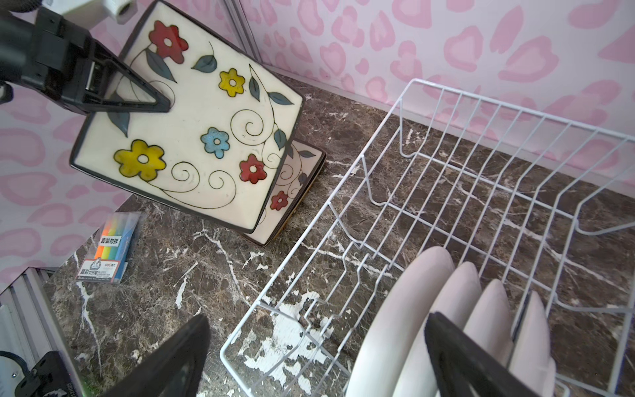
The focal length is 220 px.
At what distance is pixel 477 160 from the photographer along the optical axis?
402mm

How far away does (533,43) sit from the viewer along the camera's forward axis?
0.302m

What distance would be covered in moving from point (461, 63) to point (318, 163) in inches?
11.31

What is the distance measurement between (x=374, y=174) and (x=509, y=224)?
22.2 centimetres

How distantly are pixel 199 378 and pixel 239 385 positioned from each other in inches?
10.24

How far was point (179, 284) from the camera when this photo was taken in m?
0.405

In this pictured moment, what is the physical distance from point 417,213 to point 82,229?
757 millimetres

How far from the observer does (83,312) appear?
1.368ft

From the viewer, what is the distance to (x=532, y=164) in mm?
377

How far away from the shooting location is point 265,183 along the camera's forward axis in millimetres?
324

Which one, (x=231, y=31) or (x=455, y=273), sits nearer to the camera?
(x=455, y=273)

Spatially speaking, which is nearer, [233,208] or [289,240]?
[233,208]

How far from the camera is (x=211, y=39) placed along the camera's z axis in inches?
11.49

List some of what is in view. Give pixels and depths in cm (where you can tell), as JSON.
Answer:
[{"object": "square flowered plate", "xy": [192, 120], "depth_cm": 28.7}, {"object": "dish rack", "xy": [514, 110]}]

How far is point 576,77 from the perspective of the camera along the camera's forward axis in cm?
30.1

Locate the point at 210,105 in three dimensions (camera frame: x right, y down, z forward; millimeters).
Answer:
(-139, -117, 295)

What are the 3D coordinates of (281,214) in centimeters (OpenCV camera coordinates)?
(-6.0, 2.6, 39.6)

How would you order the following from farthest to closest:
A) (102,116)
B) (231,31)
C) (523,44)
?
1. (231,31)
2. (523,44)
3. (102,116)
